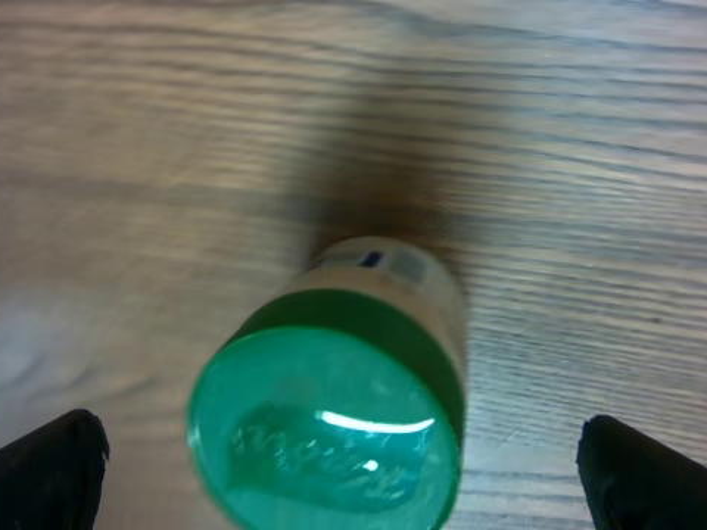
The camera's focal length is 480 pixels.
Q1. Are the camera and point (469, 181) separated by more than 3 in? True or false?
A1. true

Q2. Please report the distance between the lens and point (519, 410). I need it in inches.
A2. 7.4 in

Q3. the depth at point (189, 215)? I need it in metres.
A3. 0.195 m

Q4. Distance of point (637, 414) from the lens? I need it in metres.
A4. 0.177 m

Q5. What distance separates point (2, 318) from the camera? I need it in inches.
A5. 9.2 in

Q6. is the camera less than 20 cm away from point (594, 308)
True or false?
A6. true

